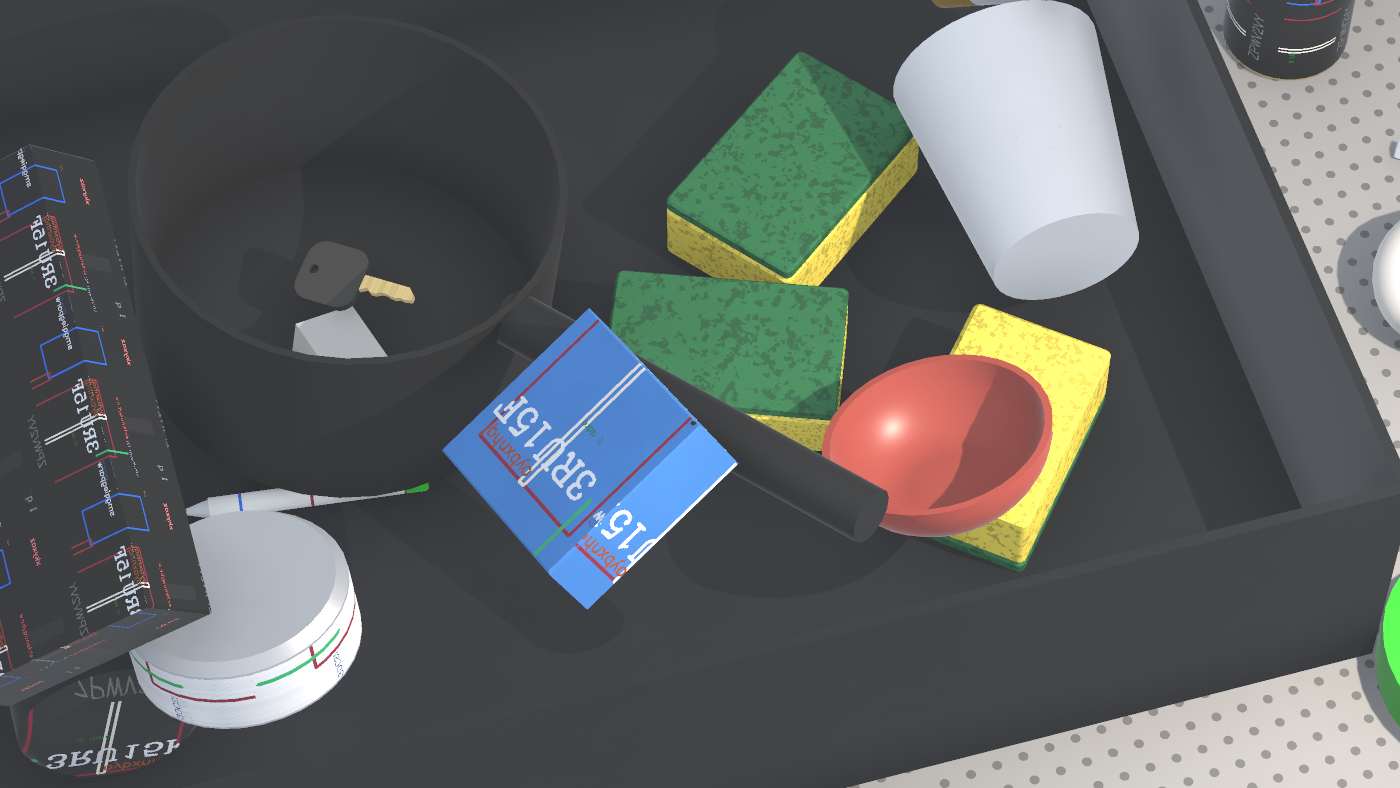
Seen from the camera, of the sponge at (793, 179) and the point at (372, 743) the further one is the sponge at (793, 179).
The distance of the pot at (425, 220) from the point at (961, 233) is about 0.7 ft.
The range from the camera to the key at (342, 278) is 5.7 ft.
